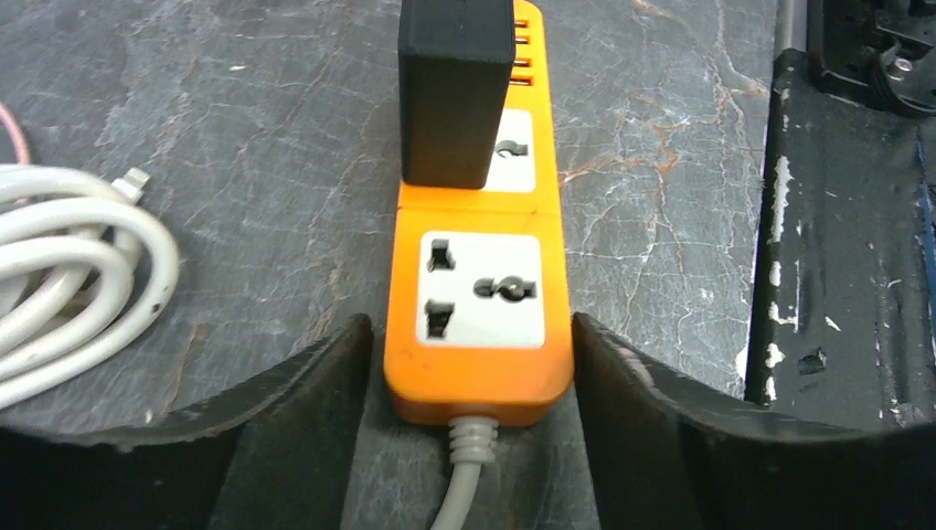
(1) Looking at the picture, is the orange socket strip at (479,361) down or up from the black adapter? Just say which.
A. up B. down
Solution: B
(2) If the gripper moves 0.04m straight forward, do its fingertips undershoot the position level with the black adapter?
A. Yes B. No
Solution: B
